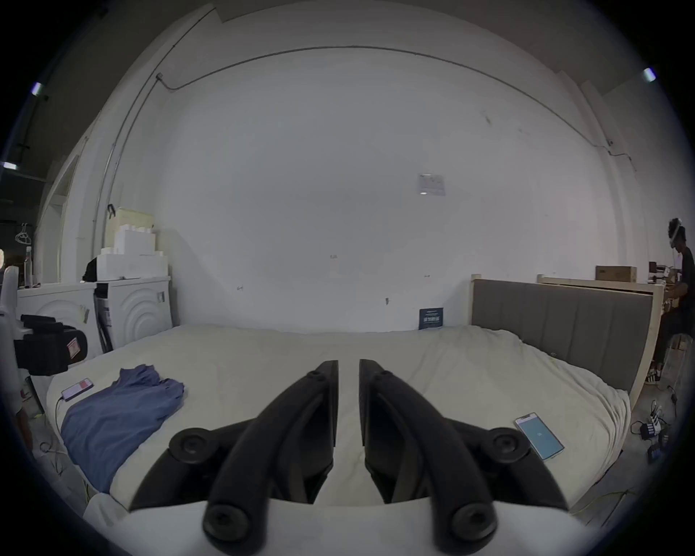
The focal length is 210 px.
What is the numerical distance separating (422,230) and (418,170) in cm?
44.6

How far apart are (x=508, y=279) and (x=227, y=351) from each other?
1.925 m

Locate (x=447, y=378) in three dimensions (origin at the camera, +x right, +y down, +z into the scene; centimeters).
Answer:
(33.4, 33.6, 58.4)

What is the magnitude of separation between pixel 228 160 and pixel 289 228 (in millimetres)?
797

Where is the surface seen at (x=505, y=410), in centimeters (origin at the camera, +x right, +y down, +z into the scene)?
(42.5, 35.5, 36.8)

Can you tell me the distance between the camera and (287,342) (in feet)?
3.289

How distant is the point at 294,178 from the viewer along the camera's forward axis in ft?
4.129

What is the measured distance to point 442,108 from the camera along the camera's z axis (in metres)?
1.253

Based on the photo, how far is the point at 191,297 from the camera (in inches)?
49.93

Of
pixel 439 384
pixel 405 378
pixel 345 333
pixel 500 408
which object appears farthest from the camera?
pixel 345 333

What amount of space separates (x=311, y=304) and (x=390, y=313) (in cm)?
50.7

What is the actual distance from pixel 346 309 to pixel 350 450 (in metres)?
0.970

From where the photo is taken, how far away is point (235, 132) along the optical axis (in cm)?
122.6

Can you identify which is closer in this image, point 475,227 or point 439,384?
point 439,384

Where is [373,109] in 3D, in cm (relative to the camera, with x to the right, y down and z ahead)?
(20.0, -132.0, 124.6)

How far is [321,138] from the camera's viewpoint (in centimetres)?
124.9

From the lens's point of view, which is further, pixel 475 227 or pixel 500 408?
pixel 475 227

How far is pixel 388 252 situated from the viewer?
4.228ft

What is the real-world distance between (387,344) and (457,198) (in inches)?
44.33

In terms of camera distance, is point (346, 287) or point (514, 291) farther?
point (346, 287)

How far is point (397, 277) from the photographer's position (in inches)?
50.94

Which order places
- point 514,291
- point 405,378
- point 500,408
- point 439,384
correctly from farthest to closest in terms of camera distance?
point 514,291, point 405,378, point 439,384, point 500,408

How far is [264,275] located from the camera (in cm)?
127.5
